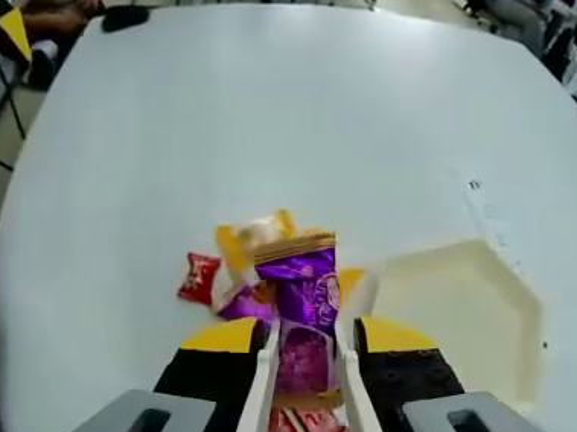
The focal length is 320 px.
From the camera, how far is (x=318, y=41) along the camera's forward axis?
49.4 cm

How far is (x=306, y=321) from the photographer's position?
12.8 cm

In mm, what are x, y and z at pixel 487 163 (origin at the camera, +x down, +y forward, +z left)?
(-67, 392, -286)

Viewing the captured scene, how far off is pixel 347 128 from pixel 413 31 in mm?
396

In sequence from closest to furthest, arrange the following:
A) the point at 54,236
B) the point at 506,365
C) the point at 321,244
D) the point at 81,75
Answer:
the point at 321,244 → the point at 506,365 → the point at 54,236 → the point at 81,75

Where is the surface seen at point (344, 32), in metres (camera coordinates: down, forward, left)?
(-0.343, 0.526, -0.104)

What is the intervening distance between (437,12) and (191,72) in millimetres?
3150

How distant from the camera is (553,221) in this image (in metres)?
0.353

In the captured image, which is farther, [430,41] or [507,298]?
[430,41]

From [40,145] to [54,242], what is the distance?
15.3cm

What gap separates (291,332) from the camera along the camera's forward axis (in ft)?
0.413

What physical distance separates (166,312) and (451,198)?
13.13 inches

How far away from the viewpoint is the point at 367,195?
342mm

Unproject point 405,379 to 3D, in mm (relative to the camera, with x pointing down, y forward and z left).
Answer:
(42, 70, -28)

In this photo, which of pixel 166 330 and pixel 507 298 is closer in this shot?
pixel 166 330

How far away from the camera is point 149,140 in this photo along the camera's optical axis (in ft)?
1.136

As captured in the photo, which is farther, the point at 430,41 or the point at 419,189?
the point at 430,41

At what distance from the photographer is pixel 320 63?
0.461m

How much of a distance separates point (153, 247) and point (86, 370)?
138 millimetres

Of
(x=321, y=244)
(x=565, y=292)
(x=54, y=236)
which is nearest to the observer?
(x=321, y=244)

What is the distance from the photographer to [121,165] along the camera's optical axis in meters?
0.324

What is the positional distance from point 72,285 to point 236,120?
0.874 feet

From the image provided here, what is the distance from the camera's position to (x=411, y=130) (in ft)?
1.332
